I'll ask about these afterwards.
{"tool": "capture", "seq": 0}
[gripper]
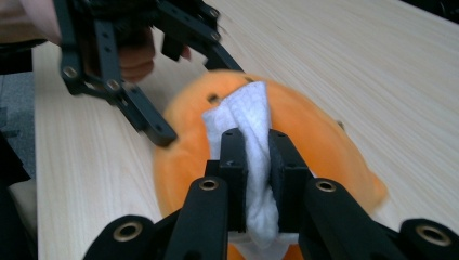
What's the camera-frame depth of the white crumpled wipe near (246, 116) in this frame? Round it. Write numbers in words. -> Eleven centimetres
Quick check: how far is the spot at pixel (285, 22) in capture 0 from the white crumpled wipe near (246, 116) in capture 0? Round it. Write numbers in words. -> Thirty-three centimetres
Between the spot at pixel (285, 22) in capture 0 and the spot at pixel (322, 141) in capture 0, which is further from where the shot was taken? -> The spot at pixel (285, 22) in capture 0
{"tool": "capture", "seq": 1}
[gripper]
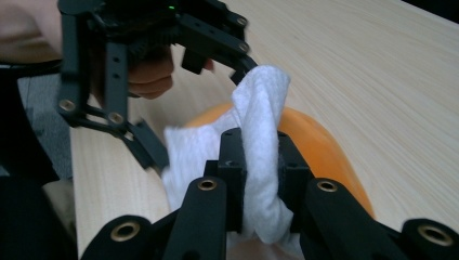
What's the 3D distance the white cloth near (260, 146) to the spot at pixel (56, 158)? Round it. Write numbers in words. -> One hundred twenty-two centimetres
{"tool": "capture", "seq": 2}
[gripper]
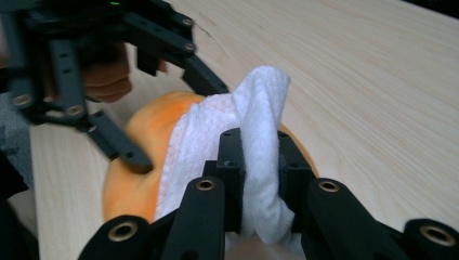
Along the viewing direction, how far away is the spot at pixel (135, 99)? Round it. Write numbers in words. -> Twenty-eight centimetres
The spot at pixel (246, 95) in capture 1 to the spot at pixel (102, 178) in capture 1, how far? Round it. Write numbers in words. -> Nineteen centimetres
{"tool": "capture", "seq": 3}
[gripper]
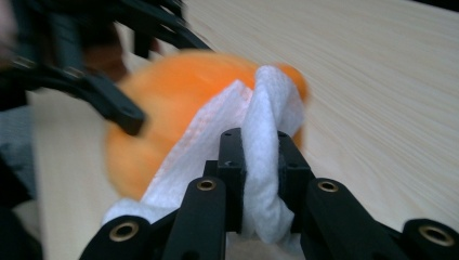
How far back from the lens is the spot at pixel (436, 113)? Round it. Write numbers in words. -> Twenty-four centimetres
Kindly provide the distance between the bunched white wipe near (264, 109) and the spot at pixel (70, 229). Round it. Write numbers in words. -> Twenty centimetres
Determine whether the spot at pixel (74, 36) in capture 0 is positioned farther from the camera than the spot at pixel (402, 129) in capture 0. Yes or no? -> No
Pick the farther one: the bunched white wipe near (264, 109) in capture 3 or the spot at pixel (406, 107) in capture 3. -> The spot at pixel (406, 107) in capture 3
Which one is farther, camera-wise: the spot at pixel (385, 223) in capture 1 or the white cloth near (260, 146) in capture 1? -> The spot at pixel (385, 223) in capture 1
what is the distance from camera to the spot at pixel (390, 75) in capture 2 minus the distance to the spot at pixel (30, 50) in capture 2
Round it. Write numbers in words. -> Sixteen centimetres
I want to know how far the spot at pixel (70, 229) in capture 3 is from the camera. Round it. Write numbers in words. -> Nineteen centimetres
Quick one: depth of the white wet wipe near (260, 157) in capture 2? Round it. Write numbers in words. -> Eight centimetres
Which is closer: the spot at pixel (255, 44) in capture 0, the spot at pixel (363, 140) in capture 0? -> The spot at pixel (363, 140) in capture 0
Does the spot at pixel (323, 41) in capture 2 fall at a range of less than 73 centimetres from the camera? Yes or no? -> Yes
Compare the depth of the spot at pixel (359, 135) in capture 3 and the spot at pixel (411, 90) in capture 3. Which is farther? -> The spot at pixel (411, 90) in capture 3
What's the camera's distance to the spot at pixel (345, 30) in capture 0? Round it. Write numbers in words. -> Thirty-six centimetres
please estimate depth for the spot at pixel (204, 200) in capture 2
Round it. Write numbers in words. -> Six centimetres
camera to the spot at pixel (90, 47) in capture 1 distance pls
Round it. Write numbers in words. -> Fifteen centimetres
